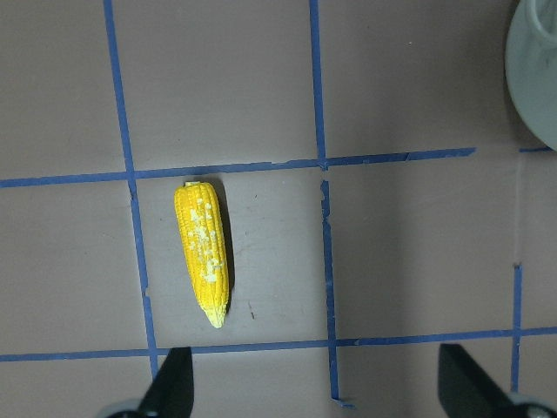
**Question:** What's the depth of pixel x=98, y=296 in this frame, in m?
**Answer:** 0.532 meters

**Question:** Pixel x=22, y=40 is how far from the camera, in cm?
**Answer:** 46.7 centimeters

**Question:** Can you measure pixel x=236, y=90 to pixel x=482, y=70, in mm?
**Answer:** 284 millimeters

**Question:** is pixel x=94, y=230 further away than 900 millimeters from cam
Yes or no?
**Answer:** no

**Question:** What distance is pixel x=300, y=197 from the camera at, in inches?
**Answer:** 19.7 inches

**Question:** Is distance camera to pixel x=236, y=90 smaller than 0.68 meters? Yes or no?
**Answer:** yes

